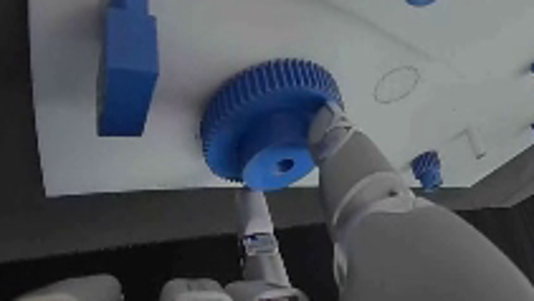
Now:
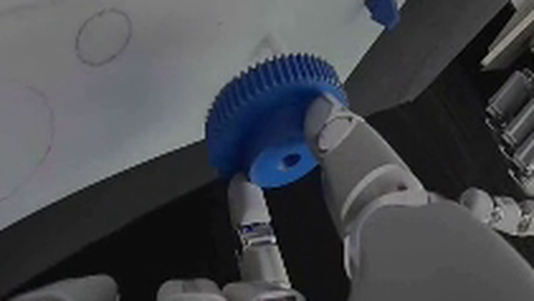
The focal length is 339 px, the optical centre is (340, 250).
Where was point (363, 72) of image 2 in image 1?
[491, 178]
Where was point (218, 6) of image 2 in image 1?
[462, 97]
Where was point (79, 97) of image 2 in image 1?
[350, 118]
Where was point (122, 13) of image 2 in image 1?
[418, 75]
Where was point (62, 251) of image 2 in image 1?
[229, 231]
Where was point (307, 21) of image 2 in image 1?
[495, 128]
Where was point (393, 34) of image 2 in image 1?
out of view
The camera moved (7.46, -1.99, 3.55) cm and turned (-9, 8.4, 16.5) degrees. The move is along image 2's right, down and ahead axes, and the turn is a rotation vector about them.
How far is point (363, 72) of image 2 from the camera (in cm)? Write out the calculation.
Same point in image 1: (491, 178)
Lens distortion: too large to triangulate
Depth ≈ 36.7 cm
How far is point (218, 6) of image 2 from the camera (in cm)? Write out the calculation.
Same point in image 1: (462, 97)
Lens distortion: too large to triangulate
Depth ≈ 13.7 cm
